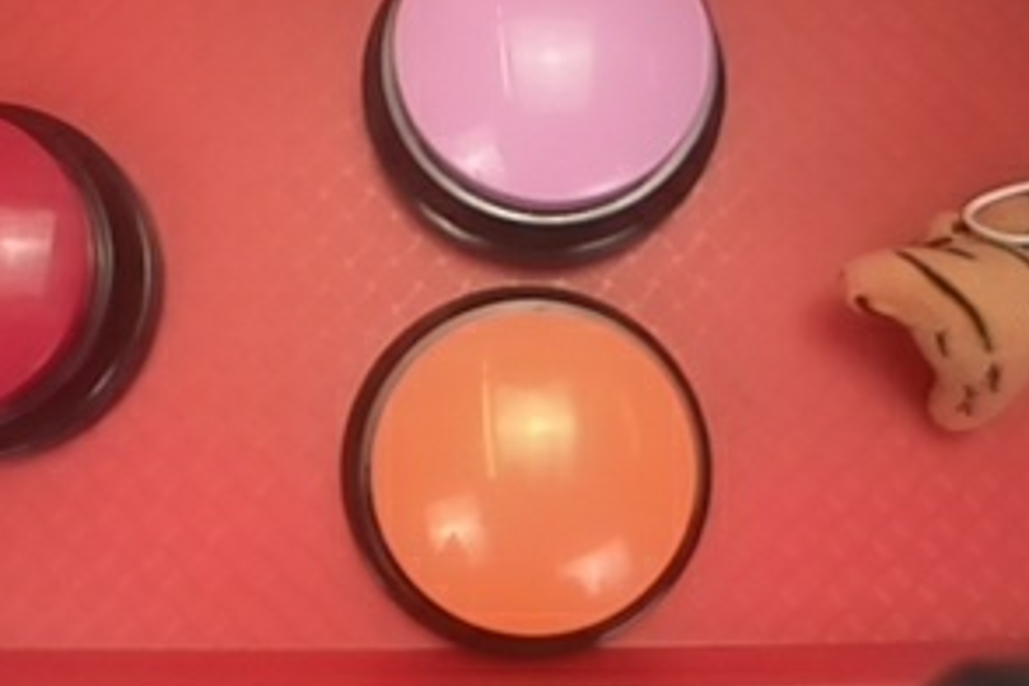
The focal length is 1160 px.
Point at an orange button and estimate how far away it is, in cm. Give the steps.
Location: (526, 467)
Endpoints: (344, 472), (708, 472)
Span in the image = 708 - 344 = 364 px
True span ≈ 8.0 cm
Distance from the camera = focal length * true span / span in the image = 1160 * 8.0 / 364 = 25.5 cm
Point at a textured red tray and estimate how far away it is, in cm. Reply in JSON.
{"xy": [43, 596], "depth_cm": 28.0}
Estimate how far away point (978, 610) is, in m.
0.285
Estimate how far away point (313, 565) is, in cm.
28.2
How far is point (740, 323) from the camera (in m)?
0.286
